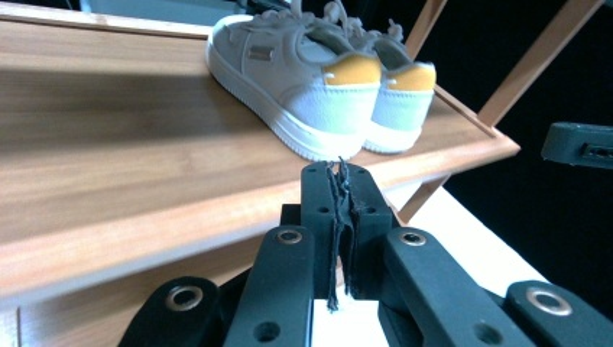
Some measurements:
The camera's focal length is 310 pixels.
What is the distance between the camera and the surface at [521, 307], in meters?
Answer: 0.054
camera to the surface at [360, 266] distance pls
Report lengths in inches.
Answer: 3.1
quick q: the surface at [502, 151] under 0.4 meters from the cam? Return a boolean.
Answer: True
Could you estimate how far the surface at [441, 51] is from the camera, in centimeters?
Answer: 40.3
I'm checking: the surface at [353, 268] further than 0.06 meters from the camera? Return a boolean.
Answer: True
